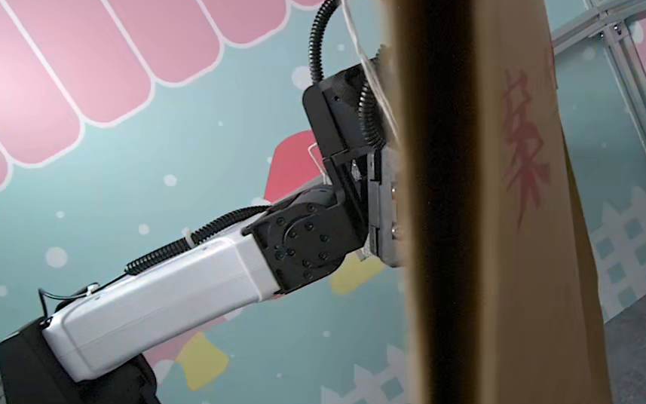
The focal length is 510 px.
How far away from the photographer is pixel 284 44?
0.74 metres

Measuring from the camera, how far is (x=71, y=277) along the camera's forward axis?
32.03 inches

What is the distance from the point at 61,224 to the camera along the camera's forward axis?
0.80m

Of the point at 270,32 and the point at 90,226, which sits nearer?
the point at 270,32

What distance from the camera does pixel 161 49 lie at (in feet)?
2.48

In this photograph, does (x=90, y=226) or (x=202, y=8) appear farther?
(x=90, y=226)

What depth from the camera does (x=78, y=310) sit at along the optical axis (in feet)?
1.47

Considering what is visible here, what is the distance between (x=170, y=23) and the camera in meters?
0.75

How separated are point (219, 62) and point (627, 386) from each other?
2.266 ft

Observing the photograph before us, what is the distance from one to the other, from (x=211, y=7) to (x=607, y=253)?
690 millimetres

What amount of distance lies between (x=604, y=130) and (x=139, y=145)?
26.87 inches

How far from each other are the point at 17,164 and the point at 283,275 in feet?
1.73

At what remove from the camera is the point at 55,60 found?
766mm

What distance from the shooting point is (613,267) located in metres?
0.77

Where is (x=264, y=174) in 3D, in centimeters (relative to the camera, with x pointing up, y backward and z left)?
(3.6, -77.6, 7.3)

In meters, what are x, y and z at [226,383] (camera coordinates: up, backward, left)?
(-0.257, -0.833, 0.134)

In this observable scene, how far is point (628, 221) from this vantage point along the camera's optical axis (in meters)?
0.75

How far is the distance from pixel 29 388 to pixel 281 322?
392 mm

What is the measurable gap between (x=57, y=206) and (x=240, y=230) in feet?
1.55

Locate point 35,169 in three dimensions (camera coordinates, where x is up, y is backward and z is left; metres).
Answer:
(0.038, -0.791, 0.353)
